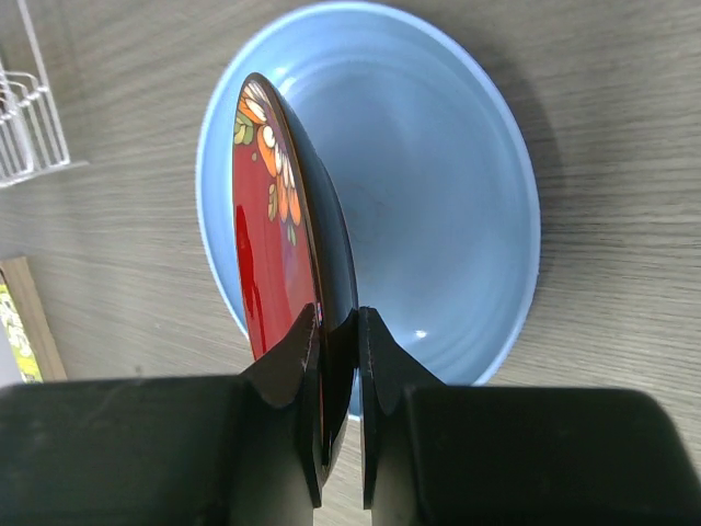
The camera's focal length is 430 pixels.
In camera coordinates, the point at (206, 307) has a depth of 0.34 m.
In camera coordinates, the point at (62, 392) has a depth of 0.03 m.
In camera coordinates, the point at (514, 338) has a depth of 0.16 m.
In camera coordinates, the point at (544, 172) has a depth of 0.17 m.
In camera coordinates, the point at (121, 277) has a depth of 0.42 m.
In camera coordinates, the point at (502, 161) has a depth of 0.16 m.
